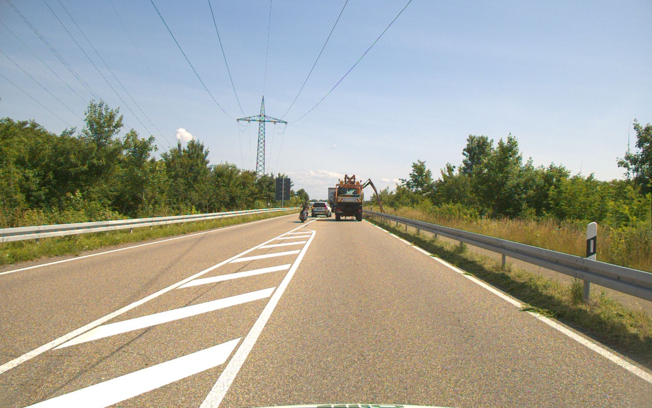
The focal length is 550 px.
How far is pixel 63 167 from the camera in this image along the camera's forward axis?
26800mm

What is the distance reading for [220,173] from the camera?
68794 mm

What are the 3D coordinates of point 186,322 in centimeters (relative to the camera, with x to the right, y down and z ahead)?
(-187, 150, 707)

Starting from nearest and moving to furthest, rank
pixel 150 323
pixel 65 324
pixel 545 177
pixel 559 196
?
pixel 65 324 → pixel 150 323 → pixel 559 196 → pixel 545 177

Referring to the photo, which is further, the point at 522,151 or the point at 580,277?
the point at 522,151

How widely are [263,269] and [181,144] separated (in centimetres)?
4594

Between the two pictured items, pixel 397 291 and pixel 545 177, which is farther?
pixel 545 177

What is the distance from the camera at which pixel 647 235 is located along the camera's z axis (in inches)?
501

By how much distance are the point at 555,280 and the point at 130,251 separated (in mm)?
11412

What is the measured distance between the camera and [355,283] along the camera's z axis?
1046 cm

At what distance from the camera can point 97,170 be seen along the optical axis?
28.3 metres

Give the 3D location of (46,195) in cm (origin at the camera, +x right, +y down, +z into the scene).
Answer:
(-1368, -23, 2634)

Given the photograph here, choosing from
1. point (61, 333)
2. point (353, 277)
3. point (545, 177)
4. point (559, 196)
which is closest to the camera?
point (61, 333)

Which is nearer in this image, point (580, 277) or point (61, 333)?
point (61, 333)

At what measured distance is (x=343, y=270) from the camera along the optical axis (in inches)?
482

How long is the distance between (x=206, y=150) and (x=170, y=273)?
45851 millimetres

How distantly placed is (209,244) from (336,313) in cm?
1219

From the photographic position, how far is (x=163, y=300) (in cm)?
845

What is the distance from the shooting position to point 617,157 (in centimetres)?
2899

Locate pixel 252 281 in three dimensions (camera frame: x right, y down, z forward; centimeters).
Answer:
(-153, 147, 1055)

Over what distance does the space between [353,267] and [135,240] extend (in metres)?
9.67

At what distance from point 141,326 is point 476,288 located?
19.2 ft

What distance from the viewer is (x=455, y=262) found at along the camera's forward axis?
13994mm
